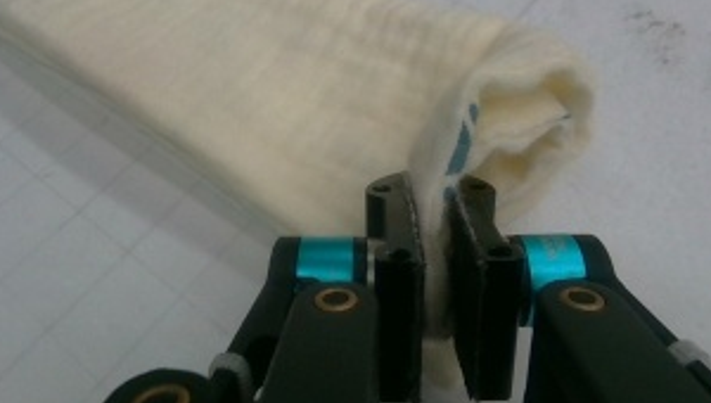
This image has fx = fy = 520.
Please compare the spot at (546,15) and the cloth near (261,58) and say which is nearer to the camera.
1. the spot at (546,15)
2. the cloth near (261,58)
2
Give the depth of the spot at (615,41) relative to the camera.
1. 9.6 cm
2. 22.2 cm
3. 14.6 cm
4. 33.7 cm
3
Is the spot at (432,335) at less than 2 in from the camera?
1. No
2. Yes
1
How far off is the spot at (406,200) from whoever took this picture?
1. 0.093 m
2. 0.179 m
1
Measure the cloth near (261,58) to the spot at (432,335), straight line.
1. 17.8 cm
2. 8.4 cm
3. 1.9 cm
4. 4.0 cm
2
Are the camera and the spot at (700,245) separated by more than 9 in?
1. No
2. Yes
1
